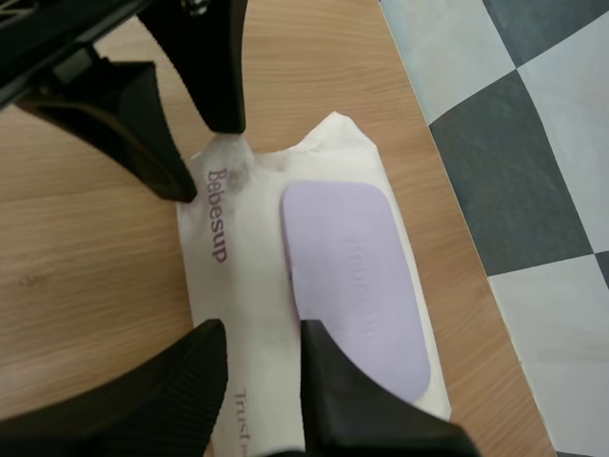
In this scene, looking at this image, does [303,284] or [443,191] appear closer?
[303,284]

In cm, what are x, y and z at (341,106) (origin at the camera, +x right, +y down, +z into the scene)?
(2.9, -10.6, 31.0)

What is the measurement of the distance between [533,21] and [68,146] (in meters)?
0.332

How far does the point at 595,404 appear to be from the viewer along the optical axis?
11.09 inches

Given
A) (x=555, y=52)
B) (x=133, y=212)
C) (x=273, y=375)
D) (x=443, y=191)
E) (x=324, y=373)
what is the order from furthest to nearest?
(x=443, y=191) > (x=555, y=52) > (x=133, y=212) > (x=273, y=375) > (x=324, y=373)

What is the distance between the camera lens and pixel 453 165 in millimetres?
343

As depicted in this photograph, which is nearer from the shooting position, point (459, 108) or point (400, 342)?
point (400, 342)

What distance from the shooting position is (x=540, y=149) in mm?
287

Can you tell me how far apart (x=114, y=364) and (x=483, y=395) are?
268 mm

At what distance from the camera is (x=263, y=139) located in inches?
10.41

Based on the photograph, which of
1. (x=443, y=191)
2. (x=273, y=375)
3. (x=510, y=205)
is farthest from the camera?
(x=443, y=191)

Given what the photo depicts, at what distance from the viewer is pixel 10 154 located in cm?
19.4

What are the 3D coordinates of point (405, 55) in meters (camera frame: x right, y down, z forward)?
(0.098, -0.175, 0.364)

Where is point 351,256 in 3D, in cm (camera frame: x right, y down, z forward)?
(2.1, 1.2, 17.7)

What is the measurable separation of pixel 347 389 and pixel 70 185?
0.200m

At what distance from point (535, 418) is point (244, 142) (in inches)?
12.85

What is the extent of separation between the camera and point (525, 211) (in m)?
0.302

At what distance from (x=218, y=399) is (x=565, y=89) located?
12.11 inches

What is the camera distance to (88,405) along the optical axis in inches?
2.41

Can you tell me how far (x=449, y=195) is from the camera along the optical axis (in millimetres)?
340

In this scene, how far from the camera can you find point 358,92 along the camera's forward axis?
0.323 m

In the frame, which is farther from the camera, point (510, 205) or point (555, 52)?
point (510, 205)

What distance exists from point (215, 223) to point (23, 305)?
104 mm
